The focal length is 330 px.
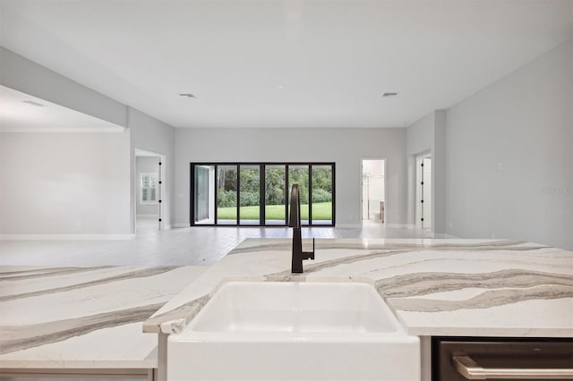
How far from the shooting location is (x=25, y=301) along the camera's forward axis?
1008 mm

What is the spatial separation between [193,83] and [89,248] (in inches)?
152

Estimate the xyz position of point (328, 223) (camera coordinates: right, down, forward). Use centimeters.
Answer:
(129, 101, 1027)

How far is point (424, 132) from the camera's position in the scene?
8602 mm

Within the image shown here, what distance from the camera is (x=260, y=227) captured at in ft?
33.0

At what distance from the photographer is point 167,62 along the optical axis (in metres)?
4.90

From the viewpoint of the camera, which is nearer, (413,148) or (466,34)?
(466,34)

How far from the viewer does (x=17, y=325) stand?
0.85 m

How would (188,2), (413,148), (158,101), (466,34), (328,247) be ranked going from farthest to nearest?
(413,148) > (158,101) > (466,34) > (188,2) > (328,247)

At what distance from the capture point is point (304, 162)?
10148 mm

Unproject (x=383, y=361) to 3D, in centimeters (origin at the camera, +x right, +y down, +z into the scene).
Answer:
(21, 37, 73)

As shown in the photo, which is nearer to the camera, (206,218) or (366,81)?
(366,81)

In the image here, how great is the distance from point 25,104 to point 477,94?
8.10 meters

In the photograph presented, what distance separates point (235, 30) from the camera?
393cm

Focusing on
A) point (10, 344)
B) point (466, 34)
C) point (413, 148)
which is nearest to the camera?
point (10, 344)

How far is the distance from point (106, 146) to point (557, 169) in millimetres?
8413

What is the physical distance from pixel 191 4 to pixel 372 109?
533 centimetres

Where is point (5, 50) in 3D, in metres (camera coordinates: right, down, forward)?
(-3.77, -1.88, 4.47)

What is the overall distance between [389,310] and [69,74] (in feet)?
21.1

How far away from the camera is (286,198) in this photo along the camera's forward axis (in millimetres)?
10422

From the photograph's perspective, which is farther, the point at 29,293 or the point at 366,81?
the point at 366,81

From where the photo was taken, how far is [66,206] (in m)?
7.74

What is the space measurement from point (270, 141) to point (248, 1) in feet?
22.6
